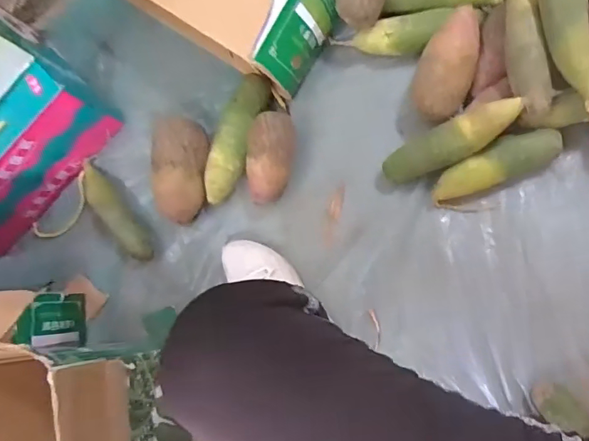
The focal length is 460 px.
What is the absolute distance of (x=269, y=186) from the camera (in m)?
0.740

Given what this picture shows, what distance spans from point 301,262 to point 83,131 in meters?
0.438

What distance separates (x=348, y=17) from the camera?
737 mm

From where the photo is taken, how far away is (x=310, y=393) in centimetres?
33.4

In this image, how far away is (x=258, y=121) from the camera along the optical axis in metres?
0.741

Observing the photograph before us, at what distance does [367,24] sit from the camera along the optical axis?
0.730 meters

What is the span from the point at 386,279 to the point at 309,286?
123 mm

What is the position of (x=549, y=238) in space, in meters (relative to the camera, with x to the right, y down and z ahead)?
(0.385, 0.027, 0.645)

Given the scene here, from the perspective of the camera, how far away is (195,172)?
2.552 feet

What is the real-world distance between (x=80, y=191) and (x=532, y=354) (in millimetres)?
807

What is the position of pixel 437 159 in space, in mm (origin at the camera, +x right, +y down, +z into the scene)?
(208, -86, 652)

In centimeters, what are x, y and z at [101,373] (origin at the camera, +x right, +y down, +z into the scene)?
(-18.2, 14.9, 45.8)

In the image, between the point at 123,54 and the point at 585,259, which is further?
the point at 123,54

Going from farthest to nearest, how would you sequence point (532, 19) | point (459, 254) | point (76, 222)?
point (76, 222) > point (459, 254) > point (532, 19)

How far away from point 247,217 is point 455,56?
406 millimetres

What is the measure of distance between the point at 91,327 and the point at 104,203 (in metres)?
0.218

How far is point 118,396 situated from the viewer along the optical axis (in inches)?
18.67

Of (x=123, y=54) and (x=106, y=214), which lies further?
(x=123, y=54)

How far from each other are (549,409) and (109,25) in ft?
3.176

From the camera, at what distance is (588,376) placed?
59.7 cm

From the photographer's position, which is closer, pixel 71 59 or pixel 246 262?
pixel 246 262

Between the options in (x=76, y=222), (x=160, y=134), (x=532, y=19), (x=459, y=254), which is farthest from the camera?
(x=76, y=222)

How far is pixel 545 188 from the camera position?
2.161ft
